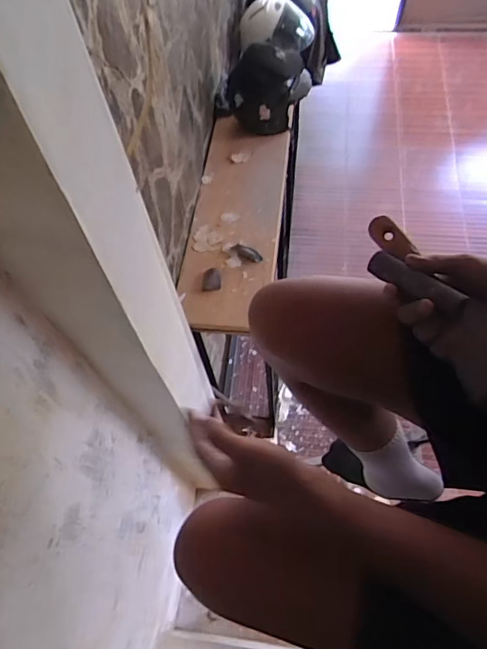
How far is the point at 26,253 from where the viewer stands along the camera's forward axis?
58.8 cm

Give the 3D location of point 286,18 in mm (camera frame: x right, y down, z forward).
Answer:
(195, -1384, 2086)

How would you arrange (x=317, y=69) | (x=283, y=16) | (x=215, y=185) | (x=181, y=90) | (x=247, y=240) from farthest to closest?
(x=317, y=69) > (x=283, y=16) > (x=215, y=185) > (x=247, y=240) > (x=181, y=90)

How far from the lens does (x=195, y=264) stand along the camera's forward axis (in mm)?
1493

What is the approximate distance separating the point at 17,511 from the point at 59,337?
0.922 ft

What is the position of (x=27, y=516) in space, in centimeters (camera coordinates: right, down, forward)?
(-34.8, 30.9, 74.3)

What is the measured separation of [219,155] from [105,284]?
4.108 ft

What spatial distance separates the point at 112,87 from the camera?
883 millimetres

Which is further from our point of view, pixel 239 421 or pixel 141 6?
pixel 239 421

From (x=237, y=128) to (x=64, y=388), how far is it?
53.12 inches

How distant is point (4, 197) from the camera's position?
1.654 ft

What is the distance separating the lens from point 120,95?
0.927m

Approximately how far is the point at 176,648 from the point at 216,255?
1.439 m

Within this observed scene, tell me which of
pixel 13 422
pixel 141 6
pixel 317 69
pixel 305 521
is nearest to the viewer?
pixel 305 521

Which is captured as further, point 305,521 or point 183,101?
point 183,101

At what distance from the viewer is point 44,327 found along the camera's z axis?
2.457ft

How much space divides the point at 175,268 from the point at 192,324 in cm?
17.9

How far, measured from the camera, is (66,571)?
923mm

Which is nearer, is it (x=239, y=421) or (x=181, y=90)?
(x=181, y=90)

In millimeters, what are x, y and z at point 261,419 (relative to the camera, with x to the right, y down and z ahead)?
(97, 503, 2430)

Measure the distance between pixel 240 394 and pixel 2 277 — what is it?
2.005 m

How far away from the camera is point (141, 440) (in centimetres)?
138.5

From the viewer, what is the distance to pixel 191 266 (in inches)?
58.44
